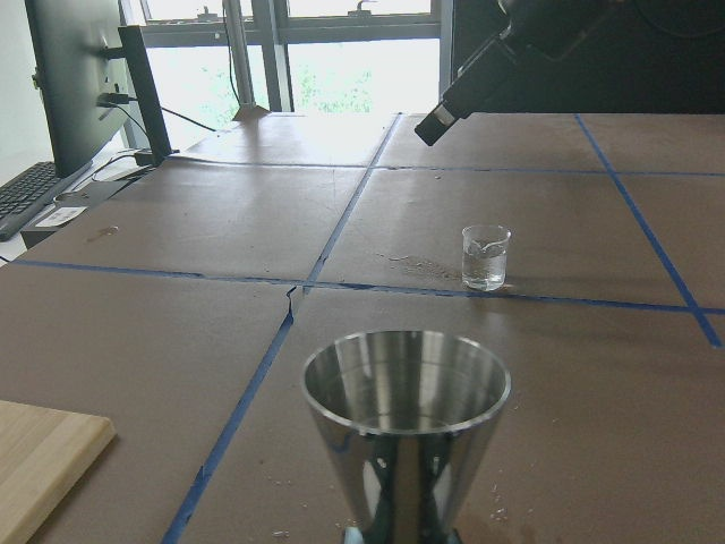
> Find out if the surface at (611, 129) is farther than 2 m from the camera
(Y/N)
N
